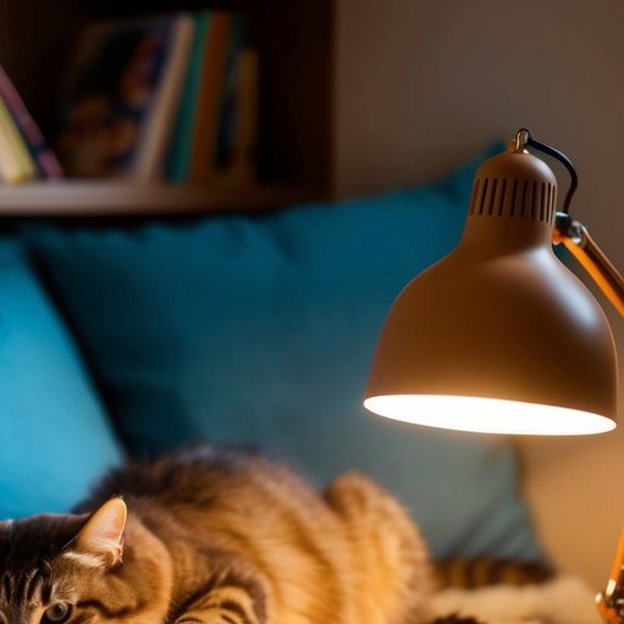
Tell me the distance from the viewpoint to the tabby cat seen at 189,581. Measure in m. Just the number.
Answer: 1.496
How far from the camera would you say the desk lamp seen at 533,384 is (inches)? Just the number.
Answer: 51.8
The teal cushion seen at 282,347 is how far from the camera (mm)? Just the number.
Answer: 1718
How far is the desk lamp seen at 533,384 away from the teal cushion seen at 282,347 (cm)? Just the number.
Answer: 41.5
